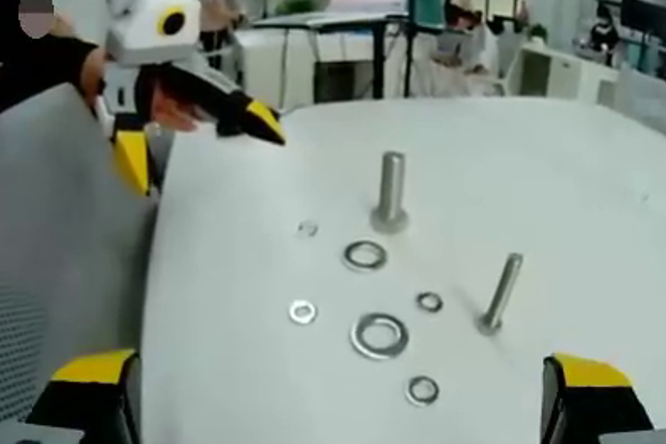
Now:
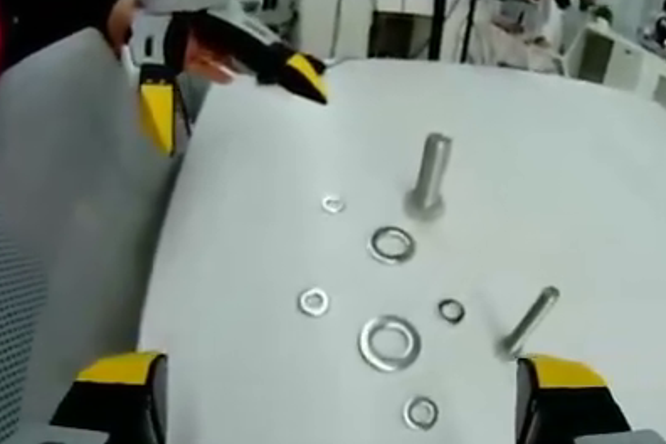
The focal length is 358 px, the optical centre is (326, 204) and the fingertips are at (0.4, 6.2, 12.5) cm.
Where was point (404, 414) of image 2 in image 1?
[405, 393]
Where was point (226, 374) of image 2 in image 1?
[228, 383]
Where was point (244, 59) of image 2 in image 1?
[207, 108]
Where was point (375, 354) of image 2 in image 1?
[367, 347]
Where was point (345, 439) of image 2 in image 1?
[354, 423]
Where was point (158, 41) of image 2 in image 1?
[129, 91]
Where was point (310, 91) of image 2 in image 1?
[269, 134]
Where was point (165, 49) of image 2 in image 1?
[136, 99]
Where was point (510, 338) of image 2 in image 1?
[488, 314]
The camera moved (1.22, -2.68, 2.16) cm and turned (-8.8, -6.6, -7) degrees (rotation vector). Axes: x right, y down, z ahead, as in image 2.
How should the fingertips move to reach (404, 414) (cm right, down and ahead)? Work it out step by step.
In image 1: (405, 393)
Lens distortion: too large to triangulate
Depth ~ 16.1 cm
Right of the camera ~ 4.1 cm
Down from the camera ~ 11.0 cm
Offset = (right, down, depth) - fingertips = (4.1, 11.0, 16.1) - (0.4, 6.2, 12.5) = (3.7, 4.8, 3.6) cm
Between the fingers? no
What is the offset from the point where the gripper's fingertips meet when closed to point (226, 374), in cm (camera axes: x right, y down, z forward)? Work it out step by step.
In image 1: (228, 383)
Lens distortion: large, but it mostly cancels out here
Corrected for the turn = (228, 383) rotated by (8.8, 6.6, 7) degrees = (259, 306)
Parallax in y = 306 - 374 = -68 px
Pixels from centre = 306 - 204 = 102 px
Depth = (focal length * move down - pixels from centre * move ahead) / parallax = (358 * (-2.68) - 102 * 2.16) / (-68) = (-959.44 - 220.32) / (-68) = -1179.76 / (-68) = 17.3 cm
Right of the camera ~ -5.5 cm
Down from the camera ~ 9.1 cm
Offset = (right, down, depth) - fingertips = (-5.5, 9.1, 17.3) - (0.4, 6.2, 12.5) = (-5.9, 2.9, 4.8) cm
Between the fingers? no
